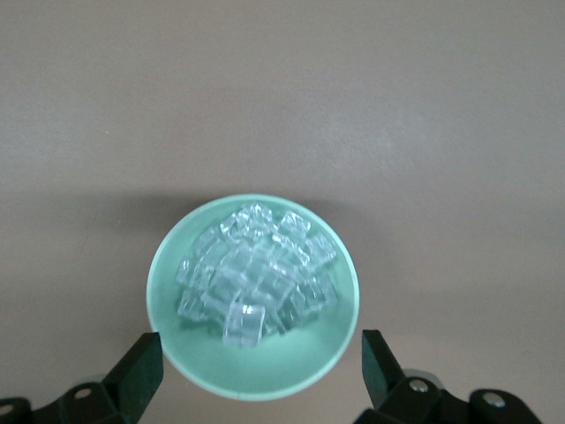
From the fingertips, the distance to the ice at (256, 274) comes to 7.6 cm.
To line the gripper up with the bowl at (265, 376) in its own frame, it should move 0.2 cm left and 5.9 cm down.
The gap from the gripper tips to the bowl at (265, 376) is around 8.6 cm.
